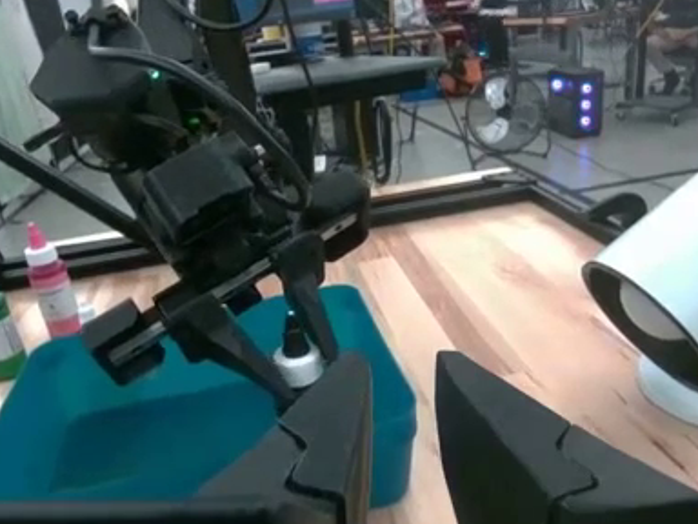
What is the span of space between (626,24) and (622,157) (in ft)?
4.177

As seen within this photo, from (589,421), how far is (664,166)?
349.5 centimetres

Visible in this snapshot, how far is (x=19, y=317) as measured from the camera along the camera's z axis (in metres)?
0.656

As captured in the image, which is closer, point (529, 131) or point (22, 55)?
point (529, 131)

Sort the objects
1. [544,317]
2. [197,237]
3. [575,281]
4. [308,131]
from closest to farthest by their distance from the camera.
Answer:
[197,237] → [544,317] → [575,281] → [308,131]

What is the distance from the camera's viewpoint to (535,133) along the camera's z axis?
13.217ft

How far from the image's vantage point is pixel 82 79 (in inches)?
12.14

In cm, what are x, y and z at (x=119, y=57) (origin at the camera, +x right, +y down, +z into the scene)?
(-12.1, -10.8, 31.1)

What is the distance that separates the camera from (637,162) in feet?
11.429

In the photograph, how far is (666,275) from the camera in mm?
335

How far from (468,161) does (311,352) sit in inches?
128.83

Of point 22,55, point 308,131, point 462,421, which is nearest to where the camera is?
point 462,421

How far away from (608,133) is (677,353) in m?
4.132

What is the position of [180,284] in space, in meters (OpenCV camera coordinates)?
(-0.095, 0.013, 0.332)

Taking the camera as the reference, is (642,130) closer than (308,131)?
No

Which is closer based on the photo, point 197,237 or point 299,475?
point 299,475

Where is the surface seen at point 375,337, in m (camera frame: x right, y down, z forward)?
(0.019, 0.056, 0.438)

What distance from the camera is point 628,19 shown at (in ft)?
13.898

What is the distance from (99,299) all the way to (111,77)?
0.429 metres

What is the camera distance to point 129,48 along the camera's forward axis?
0.320m

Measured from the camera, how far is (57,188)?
2.318ft

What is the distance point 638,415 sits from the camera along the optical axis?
0.399m

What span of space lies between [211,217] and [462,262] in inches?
15.36
